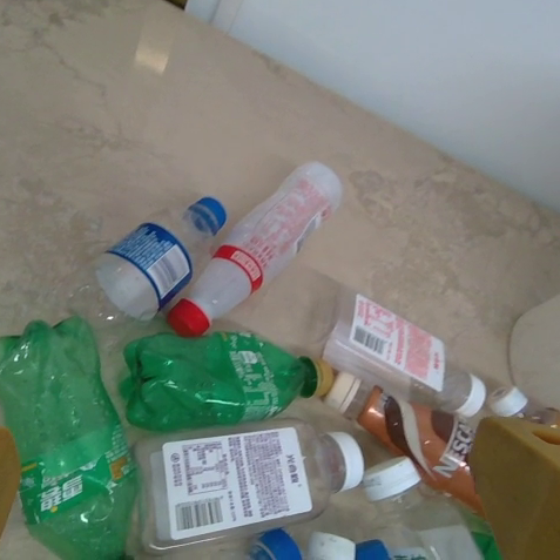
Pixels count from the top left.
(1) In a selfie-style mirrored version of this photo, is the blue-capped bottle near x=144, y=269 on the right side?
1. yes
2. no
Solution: 1. yes
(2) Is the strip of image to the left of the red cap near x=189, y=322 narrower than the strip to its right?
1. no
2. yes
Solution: 2. yes
